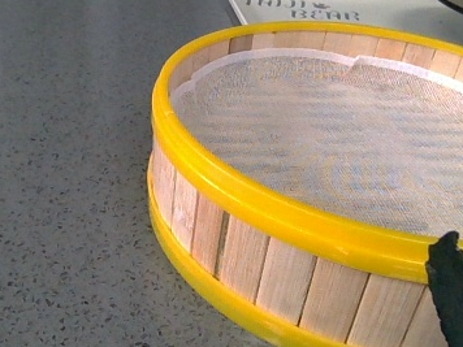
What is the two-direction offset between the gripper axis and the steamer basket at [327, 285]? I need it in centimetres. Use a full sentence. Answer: The alignment correction needed for the steamer basket in the gripper's frame is 5.0 centimeters to the right and 6.4 centimeters down.
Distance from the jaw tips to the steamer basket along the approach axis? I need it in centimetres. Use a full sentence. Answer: The remaining forward travel before the fingers are even with the steamer basket is 5.7 centimeters.
